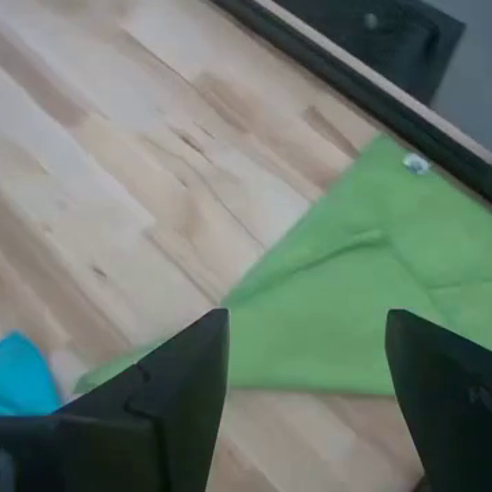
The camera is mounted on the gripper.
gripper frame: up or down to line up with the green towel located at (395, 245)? down
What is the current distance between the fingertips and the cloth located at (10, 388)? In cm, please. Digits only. 37.2
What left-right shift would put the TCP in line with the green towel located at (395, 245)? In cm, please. 10.8 right
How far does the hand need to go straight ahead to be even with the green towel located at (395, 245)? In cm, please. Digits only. 28.1
